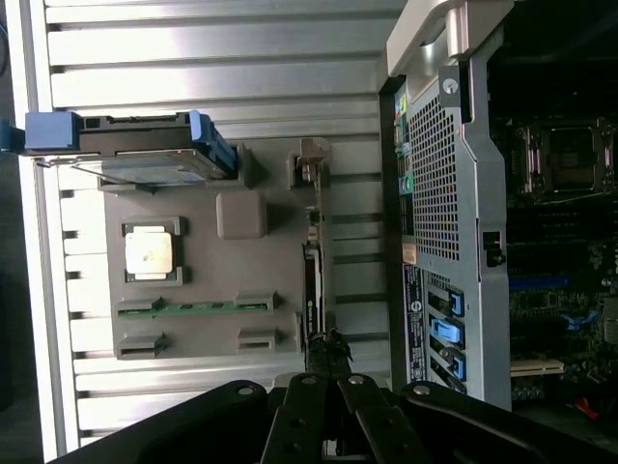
- Depth estimate for pixel (480, 112), please. Reply in plain English.
- That's 22.3 cm.
- Depth estimate for pixel (70, 117), please. Reply in plain English.
- That's 21.1 cm.
- Depth estimate for pixel (357, 333), please. Reply in plain English.
- That's 38.1 cm.
- Depth estimate for pixel (103, 366), please. Reply in plain English.
- That's 37.8 cm.
- Depth estimate for pixel (409, 379), please. Reply in plain English.
- That's 36.9 cm.
